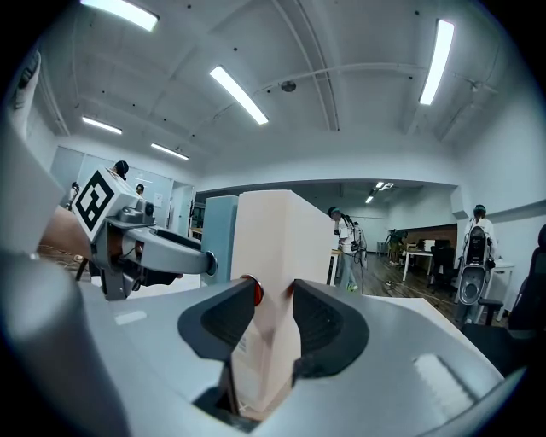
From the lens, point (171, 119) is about 2.54 m away.
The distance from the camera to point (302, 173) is 2.74 m.
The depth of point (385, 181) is 1.99 m.
